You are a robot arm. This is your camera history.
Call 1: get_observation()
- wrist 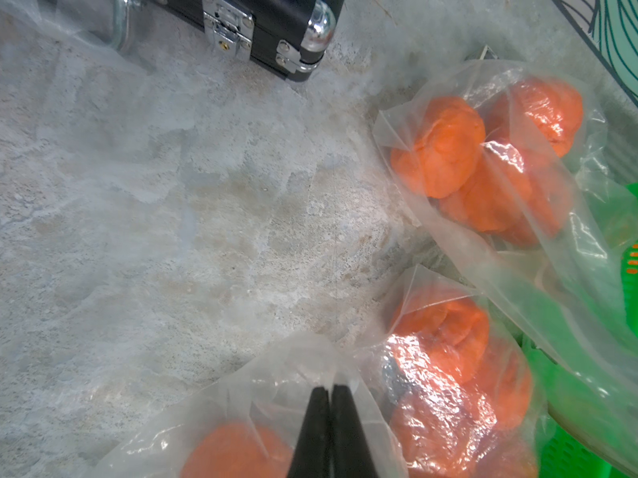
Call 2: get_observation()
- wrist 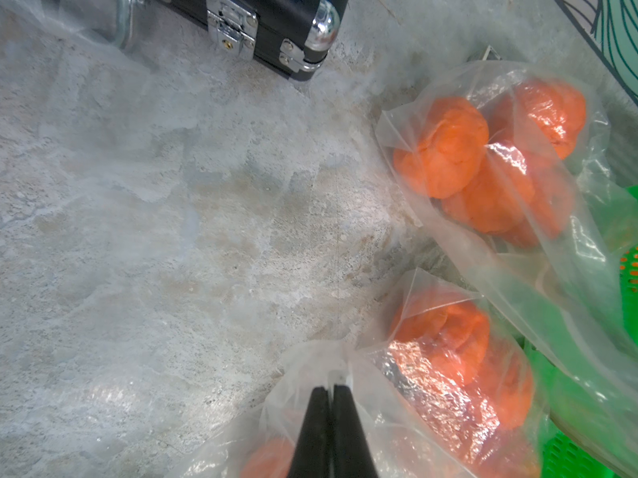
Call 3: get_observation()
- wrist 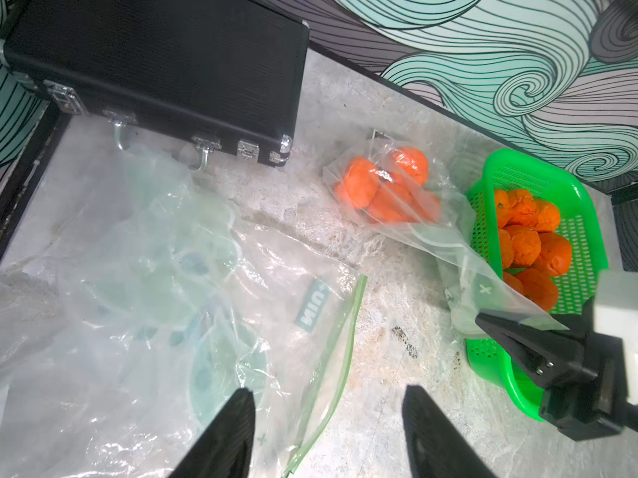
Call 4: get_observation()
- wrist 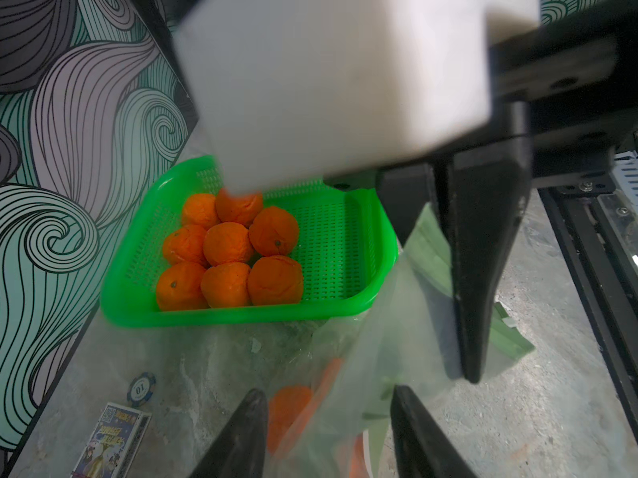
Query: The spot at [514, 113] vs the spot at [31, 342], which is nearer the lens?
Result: spot at [514, 113]
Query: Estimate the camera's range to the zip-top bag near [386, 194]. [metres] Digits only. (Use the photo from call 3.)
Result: 0.388
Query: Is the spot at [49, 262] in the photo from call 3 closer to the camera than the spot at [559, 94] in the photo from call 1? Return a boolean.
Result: false
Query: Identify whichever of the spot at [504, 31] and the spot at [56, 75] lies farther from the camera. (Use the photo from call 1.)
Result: spot at [504, 31]
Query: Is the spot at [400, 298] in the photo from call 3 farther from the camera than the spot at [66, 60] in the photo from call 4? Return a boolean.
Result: false
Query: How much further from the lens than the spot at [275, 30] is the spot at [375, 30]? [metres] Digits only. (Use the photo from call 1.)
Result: 0.075
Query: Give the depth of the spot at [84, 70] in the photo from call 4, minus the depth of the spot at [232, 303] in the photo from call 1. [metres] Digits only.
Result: 0.310
